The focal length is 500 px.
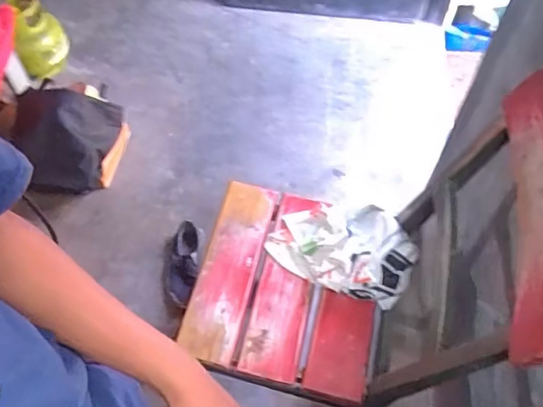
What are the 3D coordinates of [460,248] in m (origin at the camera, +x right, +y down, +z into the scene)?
(0.415, 0.098, 1.109)

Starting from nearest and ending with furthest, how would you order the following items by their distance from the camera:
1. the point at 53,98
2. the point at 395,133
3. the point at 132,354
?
the point at 132,354 → the point at 53,98 → the point at 395,133

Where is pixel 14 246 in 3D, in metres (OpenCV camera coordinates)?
(-0.227, 0.038, 0.434)

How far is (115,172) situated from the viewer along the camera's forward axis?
162.8 centimetres

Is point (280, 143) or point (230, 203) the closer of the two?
point (230, 203)

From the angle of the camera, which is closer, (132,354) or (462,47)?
(132,354)

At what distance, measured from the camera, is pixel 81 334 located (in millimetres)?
446

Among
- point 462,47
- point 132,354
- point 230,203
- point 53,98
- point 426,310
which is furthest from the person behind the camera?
point 462,47

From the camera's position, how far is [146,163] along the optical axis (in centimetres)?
170.7

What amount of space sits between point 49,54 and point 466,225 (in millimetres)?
1531

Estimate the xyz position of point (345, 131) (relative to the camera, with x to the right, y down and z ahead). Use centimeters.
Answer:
(24.6, -23.9, 166.9)

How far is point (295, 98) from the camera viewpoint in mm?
1788

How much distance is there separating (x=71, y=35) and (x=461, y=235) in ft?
5.752

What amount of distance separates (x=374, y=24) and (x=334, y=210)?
1.085 meters

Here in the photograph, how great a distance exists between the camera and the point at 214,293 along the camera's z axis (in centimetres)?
101.9

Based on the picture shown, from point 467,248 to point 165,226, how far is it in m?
0.906

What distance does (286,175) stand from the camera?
5.534ft

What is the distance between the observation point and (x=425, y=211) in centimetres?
102.0

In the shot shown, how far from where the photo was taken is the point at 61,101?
1.520m

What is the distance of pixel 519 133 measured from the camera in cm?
73.1

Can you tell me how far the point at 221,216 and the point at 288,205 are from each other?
152mm

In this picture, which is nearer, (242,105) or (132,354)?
(132,354)

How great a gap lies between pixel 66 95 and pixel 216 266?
857 millimetres
